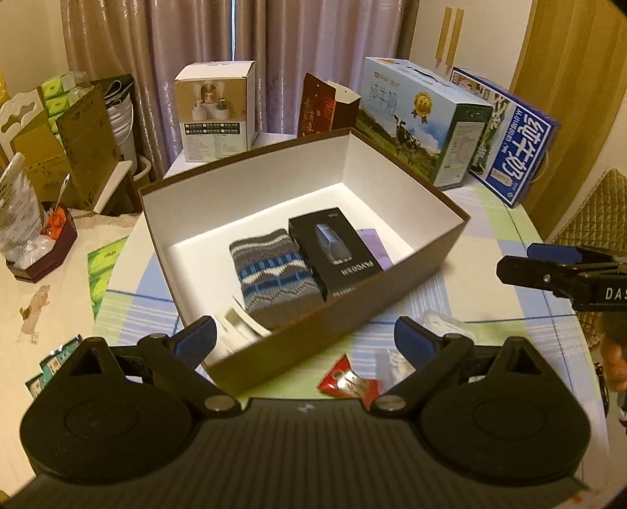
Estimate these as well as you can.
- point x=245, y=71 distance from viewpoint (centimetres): 44.6
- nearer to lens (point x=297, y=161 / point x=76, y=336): point x=297, y=161
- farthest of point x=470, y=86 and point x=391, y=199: point x=470, y=86
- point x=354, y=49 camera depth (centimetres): 115.7
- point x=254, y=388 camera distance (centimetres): 29.3
